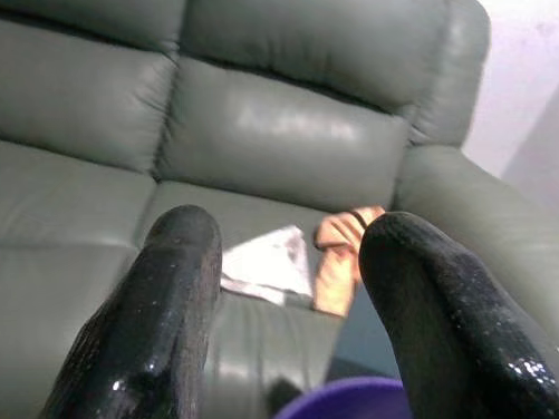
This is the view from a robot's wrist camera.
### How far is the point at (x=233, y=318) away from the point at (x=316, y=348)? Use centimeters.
11.7 cm

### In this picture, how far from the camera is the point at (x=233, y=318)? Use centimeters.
61.4 cm

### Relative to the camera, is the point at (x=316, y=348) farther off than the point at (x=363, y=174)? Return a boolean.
False

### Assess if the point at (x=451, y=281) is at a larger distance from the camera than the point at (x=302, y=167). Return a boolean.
False

